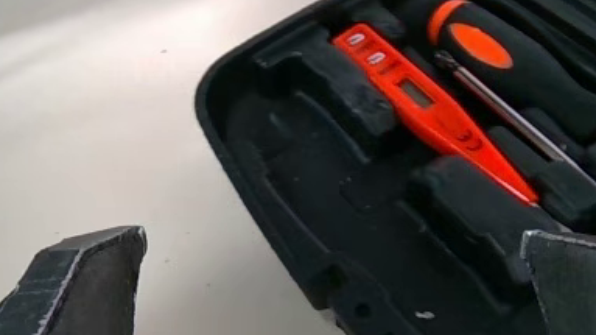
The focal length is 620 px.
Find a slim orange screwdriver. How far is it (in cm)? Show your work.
Position in the image: (428, 106)
Opposite edges: (417, 137), (453, 100)
Apparent size = √((453 - 417)² + (137 - 100)²) = 52 px
Actual size ≈ 1.9 cm
Depth = focal length · actual size / apparent size = 620 · 1.9 / 52 = 22.7 cm
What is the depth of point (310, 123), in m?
0.240
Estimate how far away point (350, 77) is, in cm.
23.3
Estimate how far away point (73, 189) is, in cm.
23.9
